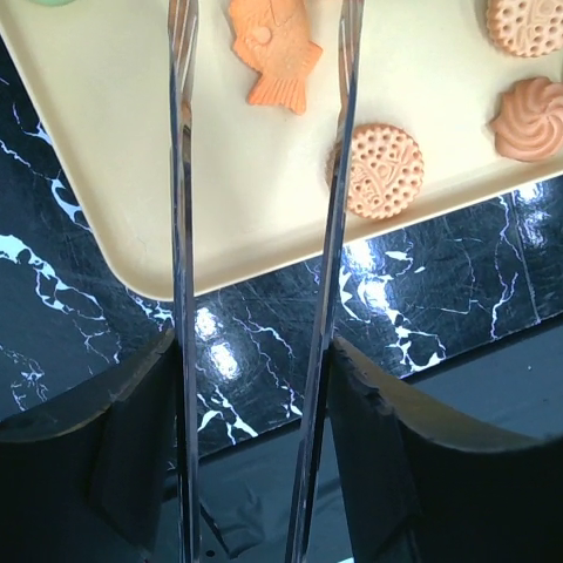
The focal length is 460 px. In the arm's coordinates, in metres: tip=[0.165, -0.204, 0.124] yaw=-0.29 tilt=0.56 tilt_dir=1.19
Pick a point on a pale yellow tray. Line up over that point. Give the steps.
Pale yellow tray: pixel (94, 141)
Spot straight below the gripper: (245, 260)
Gap right in the picture ≈ -0.077 m
Gap up in the picture ≈ 0.063 m
Picture right, in the arm's axes = (cos(yaw), sin(yaw)) = (cos(-0.29), sin(-0.29)) = (0.958, -0.286)
Picture up, in the arm's axes = (-sin(yaw), cos(yaw)) = (0.286, 0.958)
Move = gap right · picture right + gap up · picture up = -0.077 · (0.958, -0.286) + 0.063 · (0.286, 0.958) = (-0.056, 0.082) m
New position = tip + move = (0.165, -0.204) + (-0.056, 0.082) = (0.109, -0.122) m
Length of the move = √((-0.056)² + 0.082²) = 0.099 m
Lined up before the move (within 0.02 m)? 0.099 ≥ 0.02, so no
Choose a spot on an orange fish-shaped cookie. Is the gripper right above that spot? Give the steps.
Orange fish-shaped cookie: pixel (276, 53)
Spot straight below the gripper: (245, 260)
Gap right in the picture ≈ 0.014 m
Gap up in the picture ≈ 0.103 m
Picture right, in the arm's axes = (cos(yaw), sin(yaw)) = (cos(-0.29), sin(-0.29)) = (0.958, -0.286)
Picture up, in the arm's axes = (-sin(yaw), cos(yaw)) = (0.286, 0.958)
Move = gap right · picture right + gap up · picture up = 0.014 · (0.958, -0.286) + 0.103 · (0.286, 0.958) = (0.043, 0.095) m
New position = tip + move = (0.165, -0.204) + (0.043, 0.095) = (0.208, -0.109) m
Length of the move = √(0.043² + 0.095²) = 0.104 m
Lined up (within 0.02 m)? 0.104 ≥ 0.02, so no
